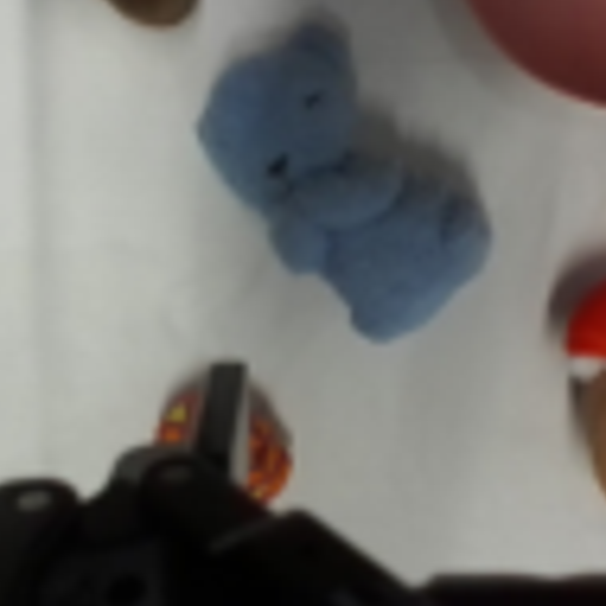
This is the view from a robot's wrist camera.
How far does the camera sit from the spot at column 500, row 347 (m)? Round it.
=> Its depth is about 0.40 metres.
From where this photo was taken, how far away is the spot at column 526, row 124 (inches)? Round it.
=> It's 14 inches away.
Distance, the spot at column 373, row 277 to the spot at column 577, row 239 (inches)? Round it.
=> About 5 inches apart.
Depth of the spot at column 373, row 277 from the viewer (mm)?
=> Depth: 334 millimetres.
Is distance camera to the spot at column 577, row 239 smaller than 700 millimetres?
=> Yes
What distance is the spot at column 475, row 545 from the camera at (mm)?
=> It's 441 millimetres away.
